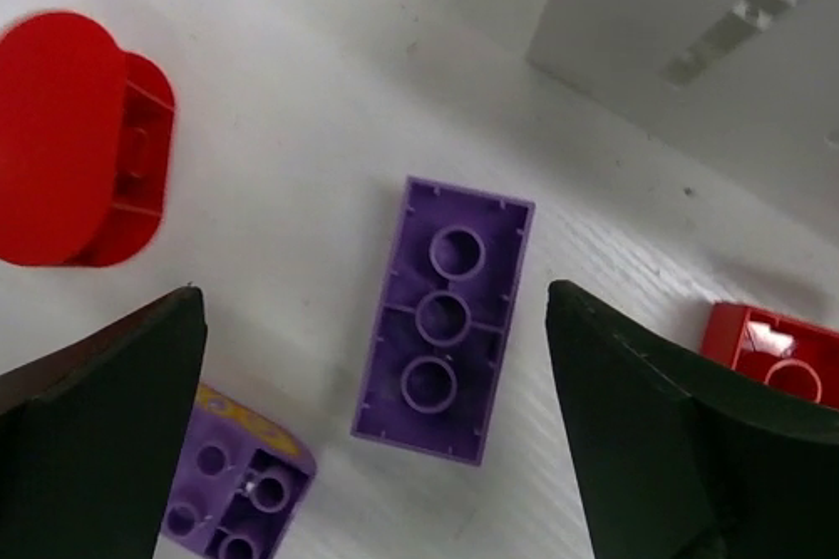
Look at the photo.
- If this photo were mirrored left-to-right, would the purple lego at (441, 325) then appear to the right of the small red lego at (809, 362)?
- yes
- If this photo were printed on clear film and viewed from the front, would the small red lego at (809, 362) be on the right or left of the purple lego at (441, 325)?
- right
